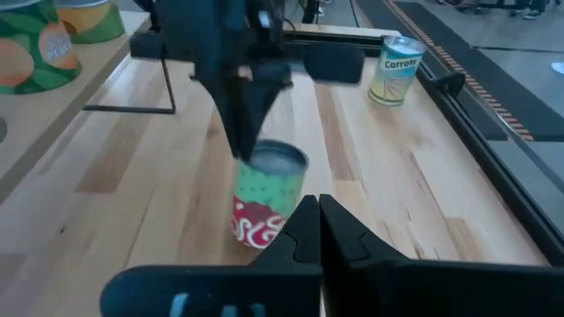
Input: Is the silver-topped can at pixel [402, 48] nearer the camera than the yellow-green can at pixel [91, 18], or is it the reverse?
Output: The yellow-green can.
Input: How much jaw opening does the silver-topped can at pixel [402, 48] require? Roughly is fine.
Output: About 6 cm.
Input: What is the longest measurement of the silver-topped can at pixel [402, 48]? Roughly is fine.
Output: About 11 cm.
